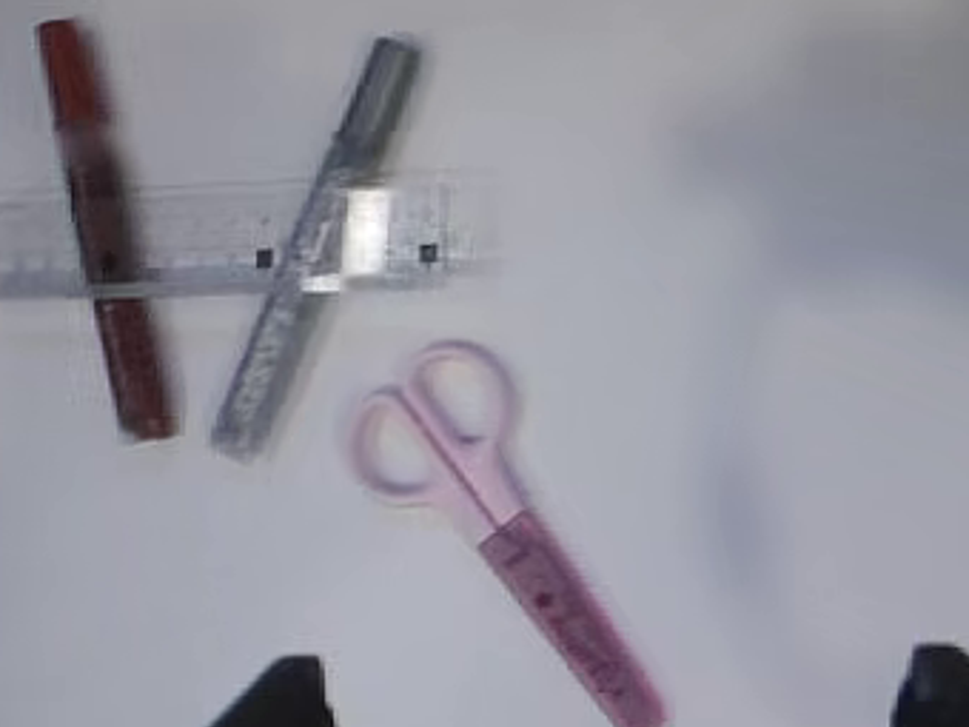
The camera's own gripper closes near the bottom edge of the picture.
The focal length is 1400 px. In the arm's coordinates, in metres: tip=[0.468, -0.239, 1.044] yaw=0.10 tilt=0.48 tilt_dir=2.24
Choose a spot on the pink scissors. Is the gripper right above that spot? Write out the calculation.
Pink scissors: pixel (503, 531)
Where the gripper would land: (850, 467)
Offset right in the picture ≈ -0.095 m
Offset up in the picture ≈ -0.019 m
Picture right, in the arm's axes = (cos(yaw), sin(yaw)) = (cos(0.10), sin(0.10)) = (0.995, 0.100)
Picture up, in the arm's axes = (-sin(yaw), cos(yaw)) = (-0.100, 0.995)
Move = offset right × picture right + offset up × picture up = -0.095 × (0.995, 0.100) + (-0.019) × (-0.100, 0.995) = (-0.093, -0.028) m
Target = tip + move = (0.468, -0.239) + (-0.093, -0.028) = (0.375, -0.267) m
Distance to move = √((-0.093)² + (-0.028)²) = 0.097 m
Lined up (within 0.02 m)? 0.097 ≥ 0.02, so no
